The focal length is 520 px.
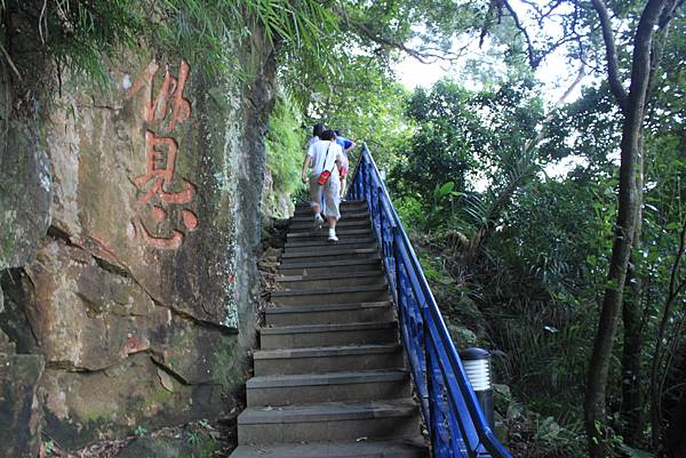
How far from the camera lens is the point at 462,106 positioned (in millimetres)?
10016

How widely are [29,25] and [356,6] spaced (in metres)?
5.14

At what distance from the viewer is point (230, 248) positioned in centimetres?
397

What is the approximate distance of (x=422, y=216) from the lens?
8117mm

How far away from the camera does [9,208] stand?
8.33ft

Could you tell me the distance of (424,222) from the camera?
314 inches

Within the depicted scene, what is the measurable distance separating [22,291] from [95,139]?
100 centimetres

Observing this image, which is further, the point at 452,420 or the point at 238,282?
the point at 238,282

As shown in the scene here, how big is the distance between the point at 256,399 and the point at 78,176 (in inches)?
74.4

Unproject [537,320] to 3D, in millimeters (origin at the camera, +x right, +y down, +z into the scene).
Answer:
(2101, 986, 5656)

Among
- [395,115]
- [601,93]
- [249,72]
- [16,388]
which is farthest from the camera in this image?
[395,115]

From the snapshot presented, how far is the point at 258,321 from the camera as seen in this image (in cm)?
456

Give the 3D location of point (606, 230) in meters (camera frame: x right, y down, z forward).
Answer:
(2.27, 0.01, 4.52)

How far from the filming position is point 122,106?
344 cm

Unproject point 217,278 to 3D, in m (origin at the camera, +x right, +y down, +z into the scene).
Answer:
(-0.92, 0.36, 3.84)

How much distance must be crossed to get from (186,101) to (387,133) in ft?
29.4

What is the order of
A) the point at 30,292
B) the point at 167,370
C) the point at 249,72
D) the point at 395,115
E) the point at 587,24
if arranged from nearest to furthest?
the point at 30,292 → the point at 167,370 → the point at 249,72 → the point at 587,24 → the point at 395,115

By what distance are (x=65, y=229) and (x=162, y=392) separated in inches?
48.8

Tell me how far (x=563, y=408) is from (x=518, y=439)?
42.2 inches

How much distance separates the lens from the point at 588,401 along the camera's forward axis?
338cm

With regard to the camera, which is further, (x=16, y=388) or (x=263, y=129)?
(x=263, y=129)

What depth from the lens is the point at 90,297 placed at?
311 centimetres

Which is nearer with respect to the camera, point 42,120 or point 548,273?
point 42,120
